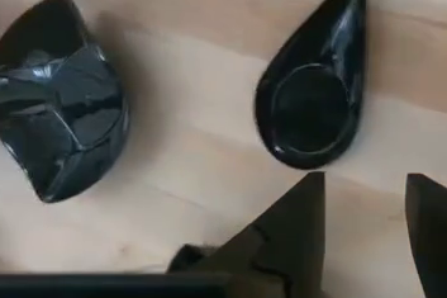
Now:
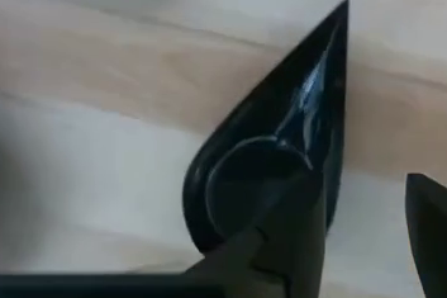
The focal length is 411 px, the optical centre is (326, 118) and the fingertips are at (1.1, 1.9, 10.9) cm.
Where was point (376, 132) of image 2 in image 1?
[397, 63]
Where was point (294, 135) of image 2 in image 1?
[331, 63]
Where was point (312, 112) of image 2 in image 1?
[343, 46]
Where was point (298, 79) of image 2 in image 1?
[332, 20]
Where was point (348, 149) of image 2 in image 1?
[372, 75]
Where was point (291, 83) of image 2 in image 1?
[331, 20]
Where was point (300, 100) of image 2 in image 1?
[333, 37]
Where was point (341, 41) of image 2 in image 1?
out of view
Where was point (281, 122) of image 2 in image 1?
[320, 53]
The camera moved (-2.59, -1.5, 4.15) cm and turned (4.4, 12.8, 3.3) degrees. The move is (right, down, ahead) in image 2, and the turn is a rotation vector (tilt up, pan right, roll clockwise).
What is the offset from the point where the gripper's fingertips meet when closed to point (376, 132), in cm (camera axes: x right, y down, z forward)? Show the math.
Match in image 1: (397, 63)
Lens distortion: small
With the camera's turn undone = (397, 63) rotated by (-4.4, -12.8, -3.3) degrees = (302, 94)
Parallax in x = 302 - 376 = -74 px
Pixels from centre = 302 - 326 = -24 px
Depth = (focal length * move right - pixels from centre * move ahead) / parallax = (411 * (-2.59) - (-24) * 4.15) / (-74) = (-1064.49 - (-99.6)) / (-74) = -964.89 / (-74) = 13.0 cm
Right of the camera = (x - centre x) * depth / focal length = (376 - 326) * 13.0 / 411 = 1.6 cm
Down from the camera = (y - centre y) * depth / focal length = (132 - 118) * 13.0 / 411 = 0.4 cm
From the fingertips = (right, down, depth) - fingertips = (1.6, 0.4, 13.0) - (1.1, 1.9, 10.9) = (0.5, -1.5, 2.1) cm
If I closed now, would that point be between the fingertips? no
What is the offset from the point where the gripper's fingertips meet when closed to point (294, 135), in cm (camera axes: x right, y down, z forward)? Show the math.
Match in image 1: (331, 63)
Lens distortion: small
With the camera's turn undone = (331, 63) rotated by (-4.4, -12.8, -3.3) degrees = (236, 97)
Parallax in x = 236 - 294 = -58 px
Pixels from centre = 236 - 326 = -90 px
Depth = (focal length * move right - pixels from centre * move ahead) / parallax = (411 * (-2.59) - (-90) * 4.15) / (-58) = (-1064.49 - (-373.5)) / (-58) = -690.99 / (-58) = 11.9 cm
Right of the camera = (x - centre x) * depth / focal length = (294 - 326) * 11.9 / 411 = -0.9 cm
Down from the camera = (y - centre y) * depth / focal length = (135 - 118) * 11.9 / 411 = 0.5 cm
From the fingertips = (right, down, depth) - fingertips = (-0.9, 0.5, 11.9) - (1.1, 1.9, 10.9) = (-2.0, -1.4, 1.0) cm
If I closed now, would that point be between the fingertips? maybe
